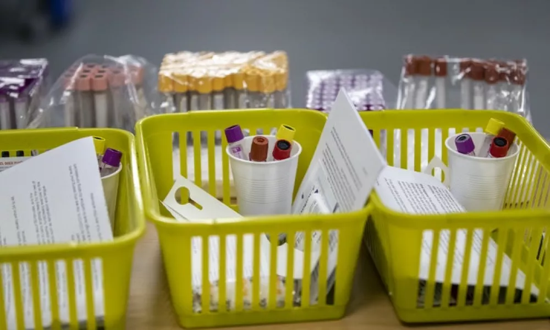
- The white plastic cup located at (264, 180) and the clear plastic packaging located at (457, 92): distance, in cm? Round it. Format: JSON
- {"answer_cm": 45}
- Measure the straight-line distance from the spot at (96, 253) to the plastic basket rim located at (223, 222). Give it in cm. Round it. Format: JSON
- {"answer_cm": 10}
- Less than 65 centimetres from the camera: is that where the clear plastic packaging located at (457, 92) is? Format: JSON
- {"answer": false}
